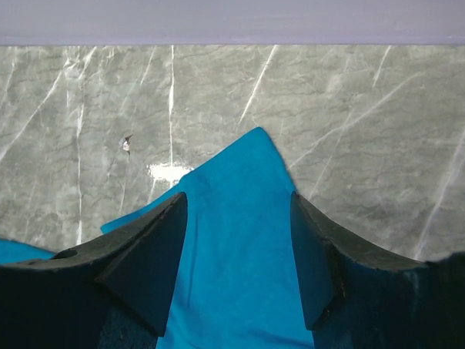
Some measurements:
In the left-right direction, how far is the cloth located at (235, 300) from the fingers (cm)?
0.4 cm left
From the camera, how far is the cloth located at (235, 300) (cm)?
Roughly 22.8 cm
